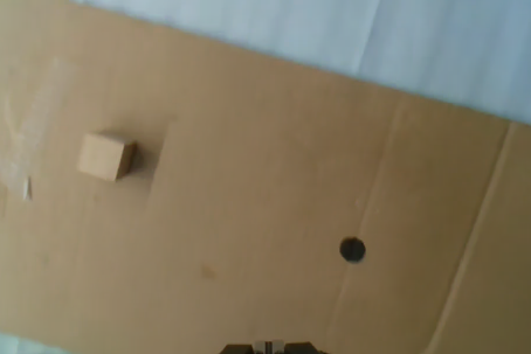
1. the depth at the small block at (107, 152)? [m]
About 0.392 meters
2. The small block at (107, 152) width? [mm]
About 36 millimeters
